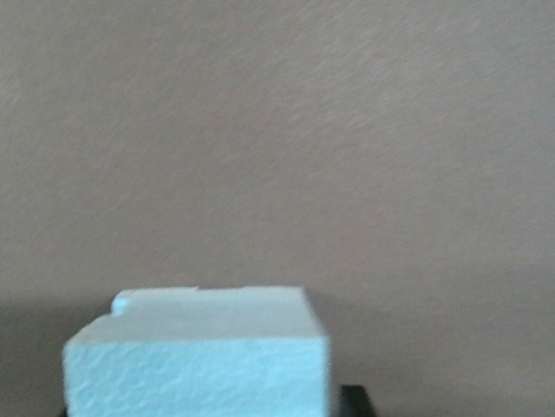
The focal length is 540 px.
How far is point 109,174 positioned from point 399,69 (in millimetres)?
99

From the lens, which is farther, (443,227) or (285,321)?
(443,227)

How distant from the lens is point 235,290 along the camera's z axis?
17.5 centimetres

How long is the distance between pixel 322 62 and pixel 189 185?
58mm

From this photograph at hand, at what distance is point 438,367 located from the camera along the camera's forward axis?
183mm

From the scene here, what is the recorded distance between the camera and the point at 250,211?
6.90 inches

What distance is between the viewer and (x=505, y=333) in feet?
0.61

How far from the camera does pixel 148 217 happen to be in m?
0.17

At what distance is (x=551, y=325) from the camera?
18.7 cm

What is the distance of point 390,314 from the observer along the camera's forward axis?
181 mm

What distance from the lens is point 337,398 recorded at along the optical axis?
0.593ft

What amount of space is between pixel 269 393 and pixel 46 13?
13.3cm

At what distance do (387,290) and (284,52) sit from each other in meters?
0.08

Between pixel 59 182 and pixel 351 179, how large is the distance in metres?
0.09

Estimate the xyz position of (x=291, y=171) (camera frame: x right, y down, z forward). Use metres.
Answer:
(0.004, -0.012, 0.176)

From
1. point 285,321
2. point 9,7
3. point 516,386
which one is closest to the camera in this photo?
point 285,321

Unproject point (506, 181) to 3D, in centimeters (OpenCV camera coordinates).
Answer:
(7.6, -0.9, 18.4)

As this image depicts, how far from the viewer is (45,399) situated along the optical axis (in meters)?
0.17

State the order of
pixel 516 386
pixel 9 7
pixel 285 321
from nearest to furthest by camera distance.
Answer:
1. pixel 285 321
2. pixel 9 7
3. pixel 516 386

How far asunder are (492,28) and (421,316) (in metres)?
0.10

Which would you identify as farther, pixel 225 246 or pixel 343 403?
pixel 225 246

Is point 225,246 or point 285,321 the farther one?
point 225,246

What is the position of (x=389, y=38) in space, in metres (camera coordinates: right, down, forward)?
(0.036, -0.055, 0.178)
